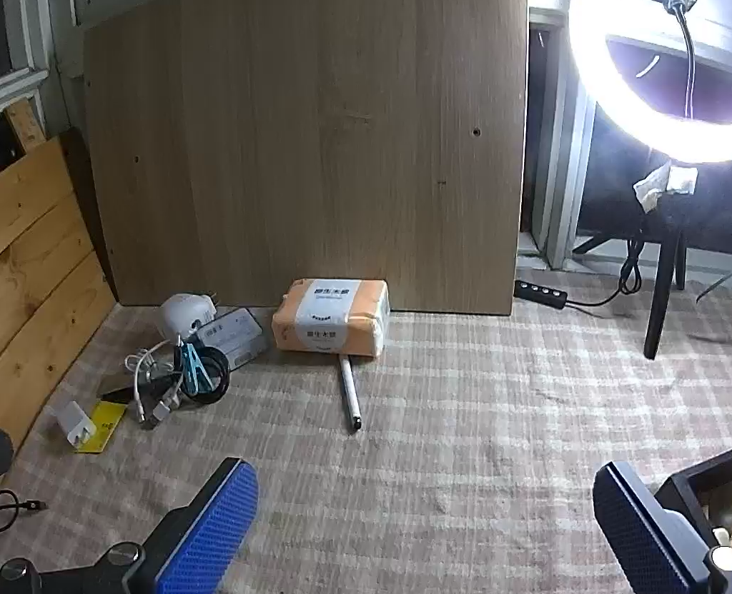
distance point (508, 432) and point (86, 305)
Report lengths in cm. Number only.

59.0

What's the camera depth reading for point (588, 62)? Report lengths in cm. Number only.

37.1

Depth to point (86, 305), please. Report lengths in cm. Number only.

56.0

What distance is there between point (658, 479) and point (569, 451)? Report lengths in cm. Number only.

9.3

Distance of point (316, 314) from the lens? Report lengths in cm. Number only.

46.5

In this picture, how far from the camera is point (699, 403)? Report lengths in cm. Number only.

37.1

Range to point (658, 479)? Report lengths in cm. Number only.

31.3

